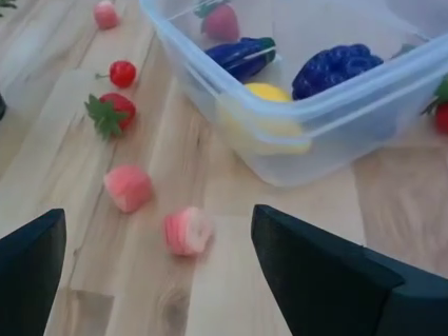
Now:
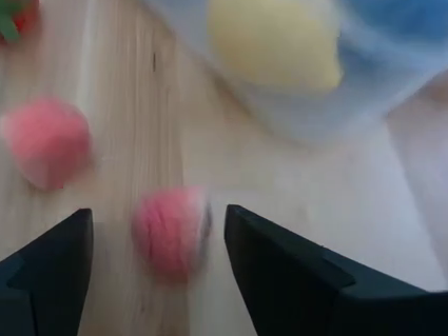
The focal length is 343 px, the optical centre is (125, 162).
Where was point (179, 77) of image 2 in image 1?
[211, 149]
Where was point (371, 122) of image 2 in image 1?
[344, 172]
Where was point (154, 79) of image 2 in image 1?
[196, 151]
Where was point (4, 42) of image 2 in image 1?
[115, 136]
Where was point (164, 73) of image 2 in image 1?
[203, 147]
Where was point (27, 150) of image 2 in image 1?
[116, 189]
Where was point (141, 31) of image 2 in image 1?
[193, 123]
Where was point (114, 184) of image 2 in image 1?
[163, 210]
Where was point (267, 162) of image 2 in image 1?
[258, 199]
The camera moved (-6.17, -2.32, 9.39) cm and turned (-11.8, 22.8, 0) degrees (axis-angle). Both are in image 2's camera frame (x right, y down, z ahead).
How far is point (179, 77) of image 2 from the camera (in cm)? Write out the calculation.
In image 1: (211, 149)
Lens distortion: small
Corrected for the turn = (211, 149) rotated by (11.8, -22.8, 0) degrees = (72, 77)
Parallax in x = 72 − 179 = -107 px
Pixels from centre = 72 − 125 = -53 px
Depth = (focal length × move right − pixels from centre × move ahead) / parallax = (343 × (-6.17) − (-53) × 9.39) / (-107) = (-2116.31 − (-497.67)) / (-107) = -1618.64 / (-107) = 15.1 cm
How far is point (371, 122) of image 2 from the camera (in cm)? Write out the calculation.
In image 1: (344, 172)
Lens distortion: small
Corrected for the turn = (344, 172) rotated by (11.8, -22.8, 0) degrees = (185, 104)
Parallax in x = 185 − 371 = -186 px
Pixels from centre = 185 − 125 = 60 px
Depth = (focal length × move right − pixels from centre × move ahead) / parallax = (343 × (-6.17) − 60 × 9.39) / (-186) = (-2116.31 − 563.4) / (-186) = -2679.71 / (-186) = 14.4 cm
